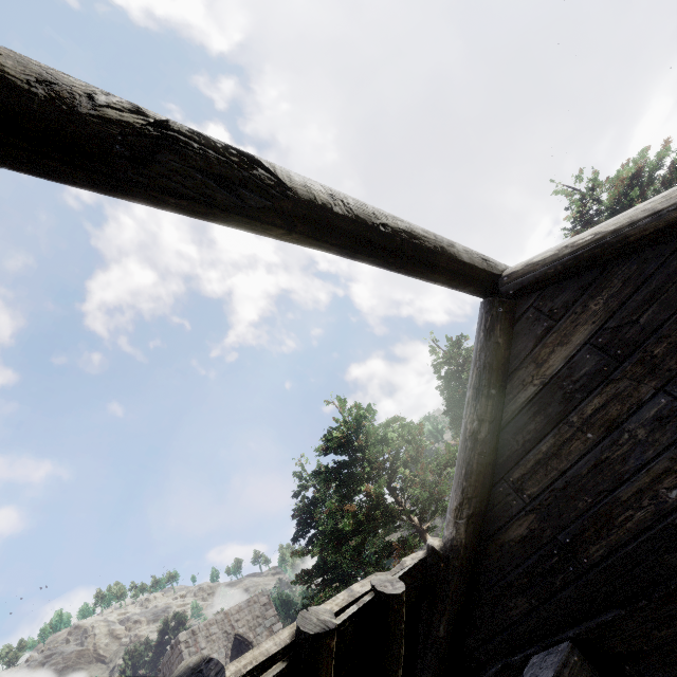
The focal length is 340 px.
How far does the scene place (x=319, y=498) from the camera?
1753 cm

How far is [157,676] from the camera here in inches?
1686

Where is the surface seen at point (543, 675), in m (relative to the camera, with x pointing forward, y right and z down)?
(2.40, 1.45, 2.39)

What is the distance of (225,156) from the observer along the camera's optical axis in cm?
181

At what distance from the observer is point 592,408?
2914 millimetres

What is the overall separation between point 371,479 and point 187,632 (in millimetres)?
18736

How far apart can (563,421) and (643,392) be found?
0.63 metres

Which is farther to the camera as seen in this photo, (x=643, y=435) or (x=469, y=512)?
(x=469, y=512)

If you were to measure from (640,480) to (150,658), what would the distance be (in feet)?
208

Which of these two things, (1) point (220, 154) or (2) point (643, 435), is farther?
(2) point (643, 435)

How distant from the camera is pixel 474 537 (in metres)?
3.40

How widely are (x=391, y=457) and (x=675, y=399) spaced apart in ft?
27.8

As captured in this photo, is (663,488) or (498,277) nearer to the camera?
(663,488)

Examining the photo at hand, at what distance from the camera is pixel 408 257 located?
8.93ft

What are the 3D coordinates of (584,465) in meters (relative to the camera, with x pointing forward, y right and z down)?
(2.90, 2.11, 1.09)

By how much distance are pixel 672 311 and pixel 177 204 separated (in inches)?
140

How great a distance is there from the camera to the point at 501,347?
3467mm

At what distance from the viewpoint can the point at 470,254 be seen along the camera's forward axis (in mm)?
3225

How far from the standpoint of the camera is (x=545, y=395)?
3195 mm

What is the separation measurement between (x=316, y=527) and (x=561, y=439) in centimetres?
1671

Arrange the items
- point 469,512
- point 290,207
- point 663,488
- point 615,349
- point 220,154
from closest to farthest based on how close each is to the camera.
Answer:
point 220,154
point 290,207
point 663,488
point 615,349
point 469,512

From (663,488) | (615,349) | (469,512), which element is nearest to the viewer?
(663,488)

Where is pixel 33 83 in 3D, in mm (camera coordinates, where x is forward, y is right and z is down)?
(1283, -1157, -968)
